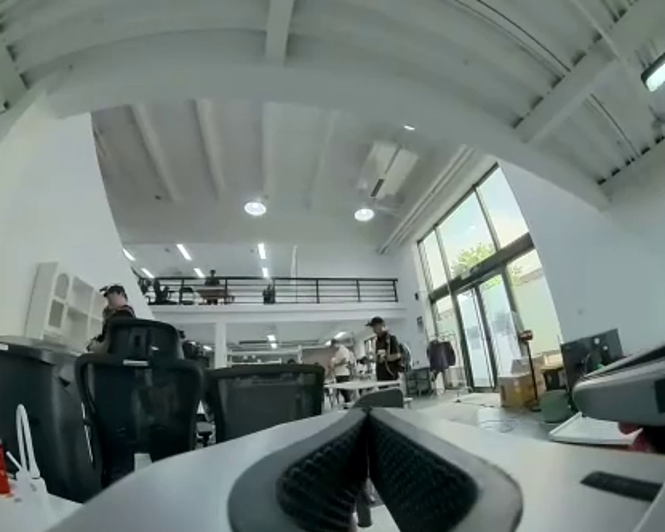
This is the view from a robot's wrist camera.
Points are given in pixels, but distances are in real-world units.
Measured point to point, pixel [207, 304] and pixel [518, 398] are 6.579 metres apart.
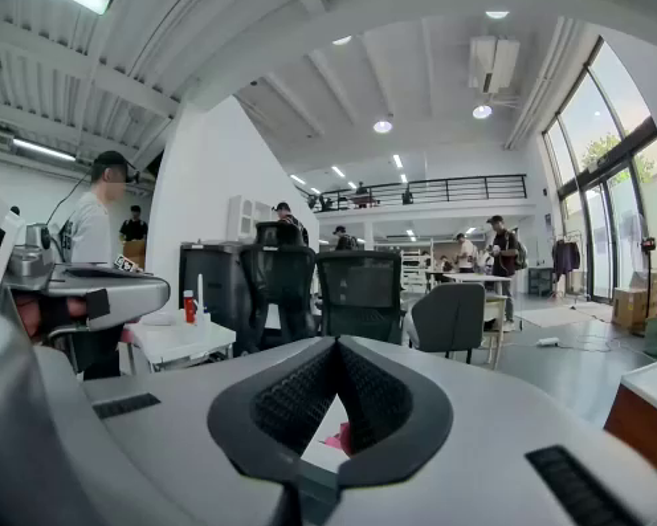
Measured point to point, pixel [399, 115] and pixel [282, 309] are 6.102 metres apart.
